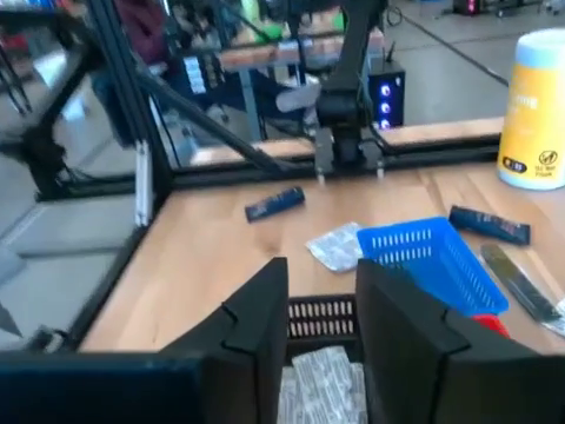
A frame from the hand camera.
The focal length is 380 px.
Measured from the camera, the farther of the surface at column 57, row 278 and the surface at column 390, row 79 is the surface at column 390, row 79.
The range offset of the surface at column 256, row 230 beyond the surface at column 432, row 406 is 0.543 m.
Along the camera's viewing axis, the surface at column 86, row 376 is 0.034 m out.
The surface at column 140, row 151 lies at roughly 0.699 m from the camera.
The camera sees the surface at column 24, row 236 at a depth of 2.343 m.
